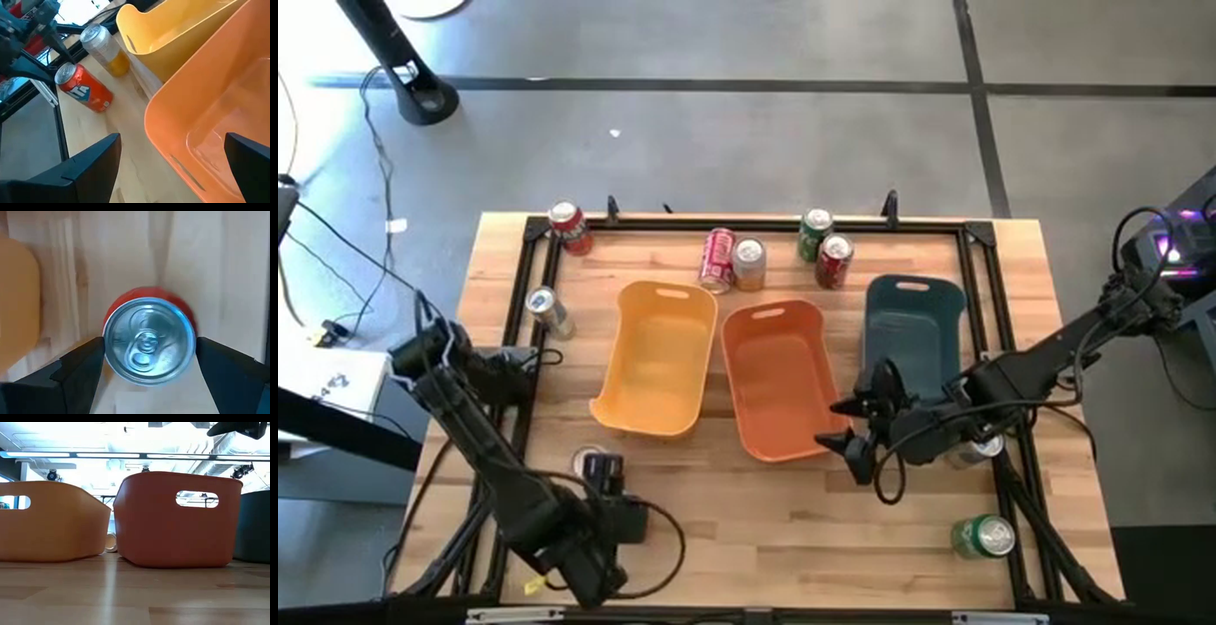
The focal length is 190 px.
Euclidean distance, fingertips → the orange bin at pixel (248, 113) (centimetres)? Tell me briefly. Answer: It's 24.8 centimetres.
